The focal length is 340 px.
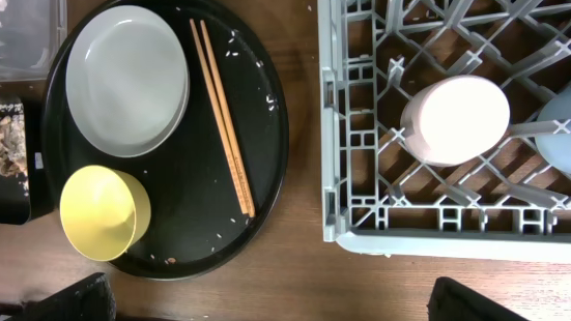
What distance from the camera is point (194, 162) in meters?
0.42

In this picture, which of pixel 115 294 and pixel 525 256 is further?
pixel 115 294

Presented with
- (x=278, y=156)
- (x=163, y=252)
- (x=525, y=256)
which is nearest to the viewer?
(x=525, y=256)

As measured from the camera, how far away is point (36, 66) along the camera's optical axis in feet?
1.47

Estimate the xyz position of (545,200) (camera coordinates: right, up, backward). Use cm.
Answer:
(19.4, -3.0, -25.8)

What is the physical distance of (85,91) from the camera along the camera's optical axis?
44.9cm

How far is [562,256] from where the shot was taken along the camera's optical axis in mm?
299

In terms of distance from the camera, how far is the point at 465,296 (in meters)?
0.08

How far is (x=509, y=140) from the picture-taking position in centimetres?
32.8

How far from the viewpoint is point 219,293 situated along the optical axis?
0.42 metres

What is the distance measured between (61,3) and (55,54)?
71mm

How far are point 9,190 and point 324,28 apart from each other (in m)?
0.54

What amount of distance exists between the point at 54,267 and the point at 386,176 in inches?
19.84

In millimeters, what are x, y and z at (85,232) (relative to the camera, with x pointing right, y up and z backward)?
(-265, -95, -429)

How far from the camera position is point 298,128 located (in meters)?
0.39

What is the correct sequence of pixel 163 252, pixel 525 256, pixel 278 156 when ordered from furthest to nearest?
pixel 163 252, pixel 278 156, pixel 525 256

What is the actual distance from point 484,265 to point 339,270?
5.73 inches

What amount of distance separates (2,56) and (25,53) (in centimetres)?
3.6

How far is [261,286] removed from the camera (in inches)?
15.98

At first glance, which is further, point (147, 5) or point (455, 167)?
point (147, 5)

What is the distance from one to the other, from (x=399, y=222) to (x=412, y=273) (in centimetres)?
5.9

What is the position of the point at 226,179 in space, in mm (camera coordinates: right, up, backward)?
(-72, -24, -408)

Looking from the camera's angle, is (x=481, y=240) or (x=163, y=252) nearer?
(x=481, y=240)
